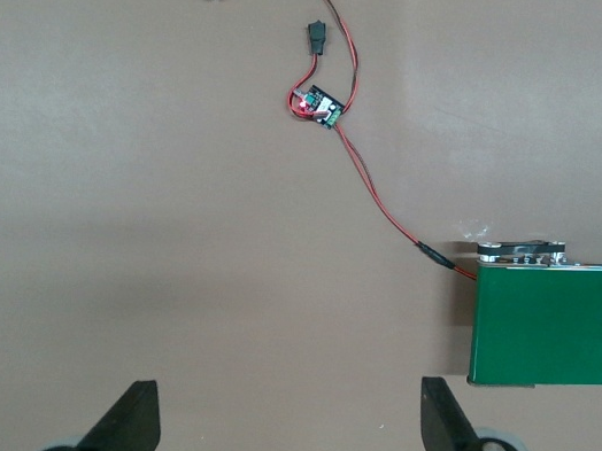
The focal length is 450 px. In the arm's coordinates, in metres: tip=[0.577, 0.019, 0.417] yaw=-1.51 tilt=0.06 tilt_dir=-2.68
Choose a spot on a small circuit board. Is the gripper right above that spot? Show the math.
Small circuit board: at (329, 109)
Where the gripper would land: (305, 221)
Offset right in the picture ≈ 0.035 m
Offset up in the picture ≈ 0.141 m
Picture right, in the arm's axes = (cos(yaw), sin(yaw)) = (cos(-1.51), sin(-1.51)) = (0.061, -0.998)
Picture up, in the arm's axes = (-sin(yaw), cos(yaw)) = (0.998, 0.061)
Move = offset right × picture right + offset up × picture up = 0.035 × (0.061, -0.998) + 0.141 × (0.998, 0.061) = (0.143, -0.026) m
Goal = tip + move = (0.577, 0.019) + (0.143, -0.026) = (0.720, -0.007) m
Length of the move = √(0.143² + (-0.026)²) = 0.145 m
Lined up (within 0.02 m)? 0.145 ≥ 0.02, so no
